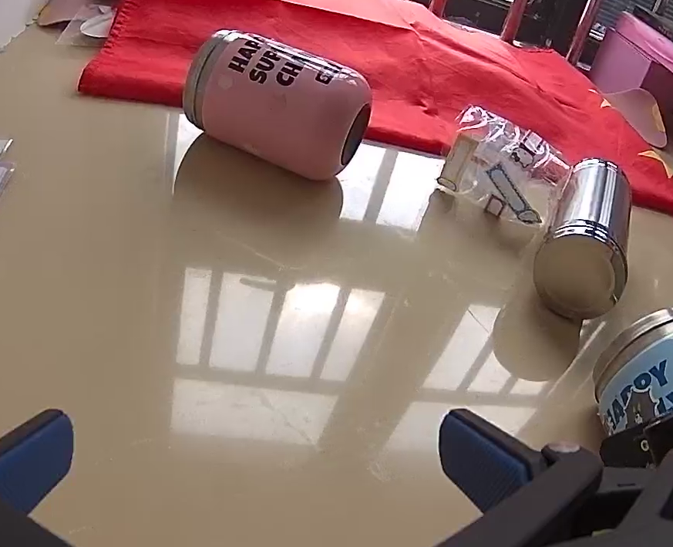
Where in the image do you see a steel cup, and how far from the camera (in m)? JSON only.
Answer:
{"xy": [585, 248], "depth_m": 0.328}

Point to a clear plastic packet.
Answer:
(500,167)

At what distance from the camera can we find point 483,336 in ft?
1.066

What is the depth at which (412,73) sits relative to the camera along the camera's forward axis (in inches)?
21.57

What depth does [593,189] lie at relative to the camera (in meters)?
0.384

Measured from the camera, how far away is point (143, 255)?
30.1 centimetres

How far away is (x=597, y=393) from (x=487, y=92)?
0.400 metres

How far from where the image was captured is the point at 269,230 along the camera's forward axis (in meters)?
0.343

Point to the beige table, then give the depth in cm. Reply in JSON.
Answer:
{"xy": [184, 298], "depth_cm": 28.6}

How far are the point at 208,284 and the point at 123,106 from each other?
20.4cm

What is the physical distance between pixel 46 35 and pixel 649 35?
2.653 ft

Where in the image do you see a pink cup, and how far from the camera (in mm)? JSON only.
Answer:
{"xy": [277, 106], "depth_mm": 346}

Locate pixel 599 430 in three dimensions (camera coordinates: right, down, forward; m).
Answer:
(0.150, 0.086, 0.292)

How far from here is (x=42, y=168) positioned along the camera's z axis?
33.4 centimetres

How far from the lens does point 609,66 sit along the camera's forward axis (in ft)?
2.674

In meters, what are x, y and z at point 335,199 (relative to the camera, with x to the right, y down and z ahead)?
(0.000, -0.050, 0.386)

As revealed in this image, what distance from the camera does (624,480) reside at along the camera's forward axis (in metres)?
0.088

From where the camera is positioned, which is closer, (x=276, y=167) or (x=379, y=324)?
(x=379, y=324)

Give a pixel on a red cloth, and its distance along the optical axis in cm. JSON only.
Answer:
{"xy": [338, 28], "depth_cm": 55.4}

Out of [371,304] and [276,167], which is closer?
[371,304]

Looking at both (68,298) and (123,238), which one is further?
(123,238)

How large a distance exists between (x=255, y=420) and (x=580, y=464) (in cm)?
17.7
